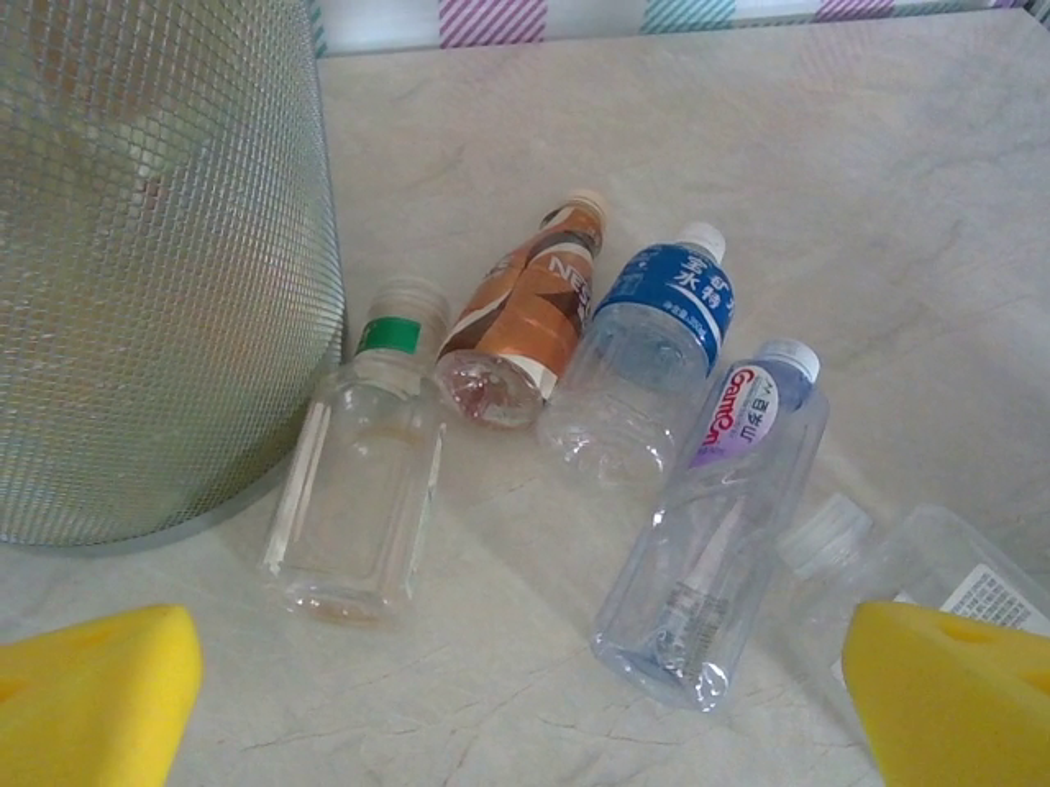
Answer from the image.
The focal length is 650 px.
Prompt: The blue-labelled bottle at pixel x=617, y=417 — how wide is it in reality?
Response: Approx. 61 millimeters

